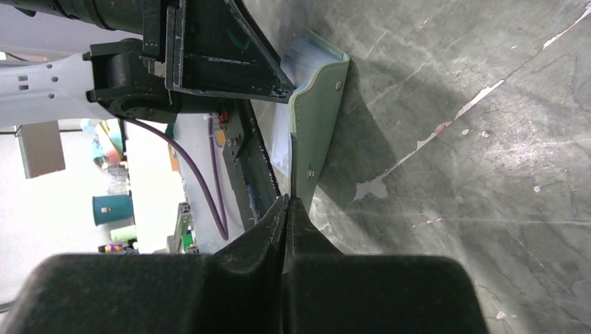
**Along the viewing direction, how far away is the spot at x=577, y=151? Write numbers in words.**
Ten centimetres.

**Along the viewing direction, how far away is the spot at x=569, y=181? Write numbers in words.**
Eleven centimetres.

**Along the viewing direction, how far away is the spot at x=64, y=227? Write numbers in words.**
Two hundred thirty-seven centimetres.

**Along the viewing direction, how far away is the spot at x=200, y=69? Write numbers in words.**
Twenty centimetres.

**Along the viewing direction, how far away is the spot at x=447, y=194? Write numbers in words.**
Fifteen centimetres.

